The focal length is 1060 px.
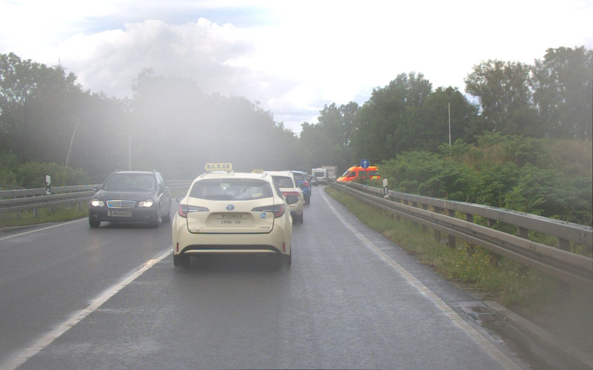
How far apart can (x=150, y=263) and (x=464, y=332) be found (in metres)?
7.54

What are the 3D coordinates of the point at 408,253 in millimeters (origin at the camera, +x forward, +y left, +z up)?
(19273, -2078, -1304)

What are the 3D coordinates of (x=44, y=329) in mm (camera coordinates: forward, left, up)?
(9911, 2339, -1383)

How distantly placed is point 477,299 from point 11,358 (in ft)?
19.9

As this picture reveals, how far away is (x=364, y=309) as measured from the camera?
11610 millimetres

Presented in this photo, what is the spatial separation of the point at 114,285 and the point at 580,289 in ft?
20.4

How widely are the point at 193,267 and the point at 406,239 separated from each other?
7.66m

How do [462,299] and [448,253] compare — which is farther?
[448,253]

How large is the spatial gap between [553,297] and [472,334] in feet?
8.07

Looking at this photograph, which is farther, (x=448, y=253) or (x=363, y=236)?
(x=363, y=236)

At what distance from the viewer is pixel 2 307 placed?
1156 centimetres

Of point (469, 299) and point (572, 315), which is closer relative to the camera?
point (572, 315)

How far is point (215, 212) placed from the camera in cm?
1476

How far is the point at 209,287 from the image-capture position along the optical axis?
44.2ft

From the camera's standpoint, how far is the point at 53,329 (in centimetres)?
1003

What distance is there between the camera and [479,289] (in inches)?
537

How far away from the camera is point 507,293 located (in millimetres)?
13131

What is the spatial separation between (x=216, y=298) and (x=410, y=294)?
2364 millimetres

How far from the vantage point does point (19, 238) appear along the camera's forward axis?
2198 cm

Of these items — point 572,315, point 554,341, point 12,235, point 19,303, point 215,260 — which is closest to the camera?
point 554,341

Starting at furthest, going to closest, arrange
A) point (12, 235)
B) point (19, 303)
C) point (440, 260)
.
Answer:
point (12, 235)
point (440, 260)
point (19, 303)

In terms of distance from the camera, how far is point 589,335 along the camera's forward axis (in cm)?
945

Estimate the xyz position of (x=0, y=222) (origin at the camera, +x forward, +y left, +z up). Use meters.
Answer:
(24.58, 6.83, -0.96)
